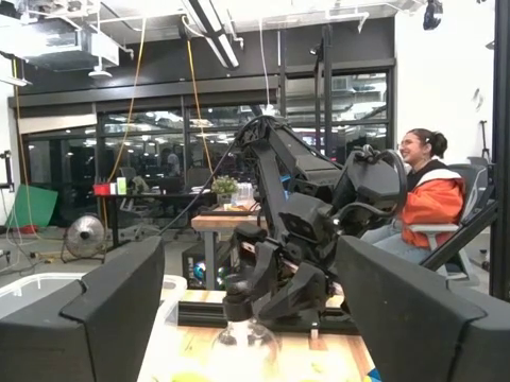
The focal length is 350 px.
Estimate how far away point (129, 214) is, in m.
4.657
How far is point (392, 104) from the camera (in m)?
3.909
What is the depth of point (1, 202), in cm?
487.9
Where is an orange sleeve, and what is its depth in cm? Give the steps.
Location: (435, 202)
Edges: (432, 180), (433, 223)
Size in the image = √((433 - 432)² + (223 - 180)²) = 43 px
Real size ≈ 23.0 cm
Distance = focal length · real size / size in the image = 350 · 23.0 / 43 = 187.2 cm
